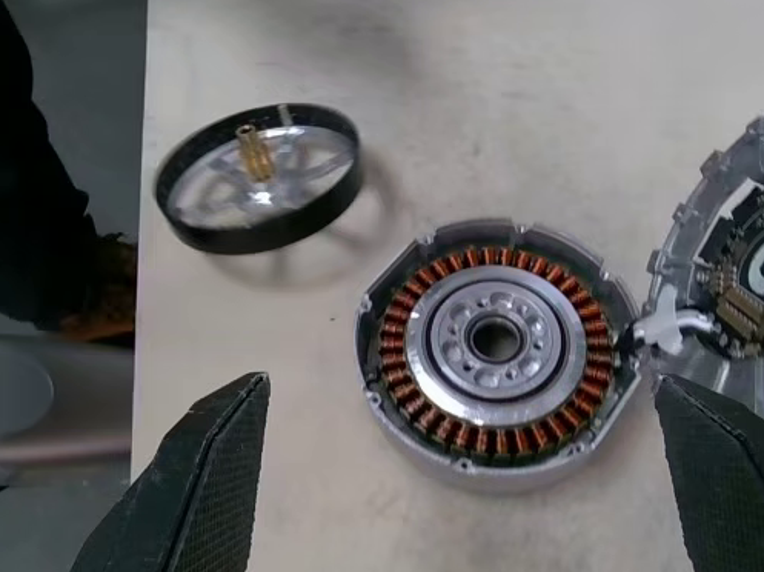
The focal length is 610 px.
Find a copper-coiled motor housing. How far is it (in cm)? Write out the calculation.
Pixel: (497, 382)
Endpoints: (398, 258), (597, 447)
Span in pixels = sqrt((597 - 398)**2 + (447 - 258)**2) = 274 px
Actual span ~ 8.9 cm
Depth = focal length * actual span / span in pixels = 610 * 8.9 / 274 = 19.8 cm
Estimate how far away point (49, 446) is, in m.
0.375
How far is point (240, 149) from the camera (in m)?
0.228
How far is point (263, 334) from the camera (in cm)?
23.0
